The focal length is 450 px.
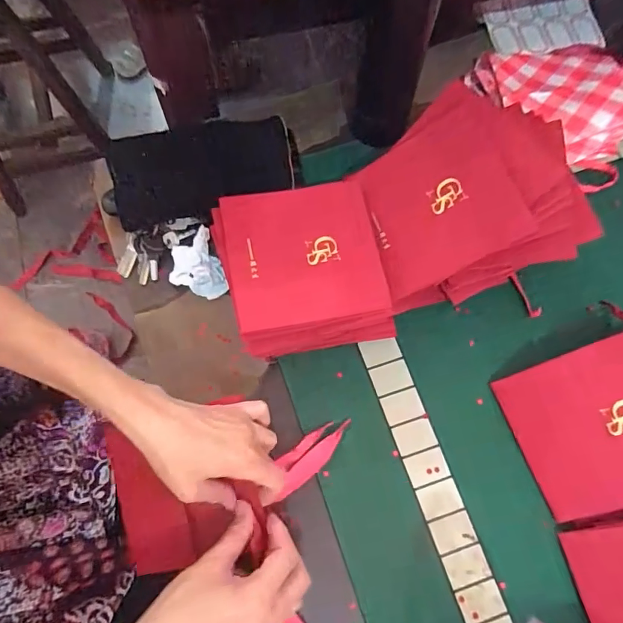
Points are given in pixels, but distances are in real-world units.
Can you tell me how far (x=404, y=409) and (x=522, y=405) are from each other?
0.113 metres

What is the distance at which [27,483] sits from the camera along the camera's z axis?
1.271ft

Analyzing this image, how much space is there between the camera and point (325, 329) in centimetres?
42.5

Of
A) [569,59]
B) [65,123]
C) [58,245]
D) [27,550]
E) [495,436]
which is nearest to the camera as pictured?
[27,550]

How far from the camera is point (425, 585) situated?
38.1 centimetres

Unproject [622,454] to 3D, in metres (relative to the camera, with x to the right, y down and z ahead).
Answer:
(0.274, 0.131, 0.401)

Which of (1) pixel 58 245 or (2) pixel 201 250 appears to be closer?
(2) pixel 201 250

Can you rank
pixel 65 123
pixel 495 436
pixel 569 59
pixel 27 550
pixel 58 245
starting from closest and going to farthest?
pixel 27 550 < pixel 495 436 < pixel 569 59 < pixel 65 123 < pixel 58 245

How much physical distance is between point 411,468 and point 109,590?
1.092ft

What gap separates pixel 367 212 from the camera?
17.61 inches

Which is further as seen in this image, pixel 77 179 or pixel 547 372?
pixel 77 179

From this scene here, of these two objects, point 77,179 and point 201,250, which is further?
point 77,179

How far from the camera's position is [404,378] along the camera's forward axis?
17.87 inches

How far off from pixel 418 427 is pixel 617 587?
0.209 meters

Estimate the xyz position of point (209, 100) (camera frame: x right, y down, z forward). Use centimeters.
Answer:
(-11.4, -22.6, 51.4)

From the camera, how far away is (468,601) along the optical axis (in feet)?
1.257

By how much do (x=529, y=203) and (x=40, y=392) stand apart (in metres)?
0.499

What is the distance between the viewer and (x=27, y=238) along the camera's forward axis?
1040 mm

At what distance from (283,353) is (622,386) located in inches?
12.16

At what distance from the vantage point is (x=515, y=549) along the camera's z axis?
410 mm

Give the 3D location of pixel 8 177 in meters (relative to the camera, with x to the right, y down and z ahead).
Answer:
(-0.654, -0.280, 0.970)

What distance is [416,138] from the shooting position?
443mm

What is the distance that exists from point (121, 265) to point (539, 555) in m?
0.507
